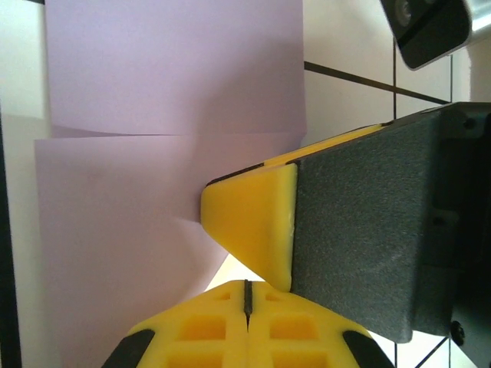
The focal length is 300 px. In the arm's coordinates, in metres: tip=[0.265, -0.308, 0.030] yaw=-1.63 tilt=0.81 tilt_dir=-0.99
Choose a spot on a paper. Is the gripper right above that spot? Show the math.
Paper: at (143, 67)
Spot straight below the gripper: (210, 279)
Error right in the picture: about -0.024 m
Error up in the picture: about 0.071 m
Picture right, in the arm's axes = (cos(yaw), sin(yaw)) = (cos(-1.63), sin(-1.63)) = (-0.059, -0.998)
Picture up, in the arm's axes = (-sin(yaw), cos(yaw)) = (0.998, -0.059)
Move = error right * picture right + error up * picture up = -0.024 * (-0.059, -0.998) + 0.071 * (0.998, -0.059) = (0.072, 0.020) m
New position = tip + move = (0.265, -0.308) + (0.072, 0.020) = (0.337, -0.288) m
Distance to move = sqrt(0.072^2 + 0.020^2) = 0.075 m
Lined up (within 0.02 m)? 0.075 >= 0.02, so no
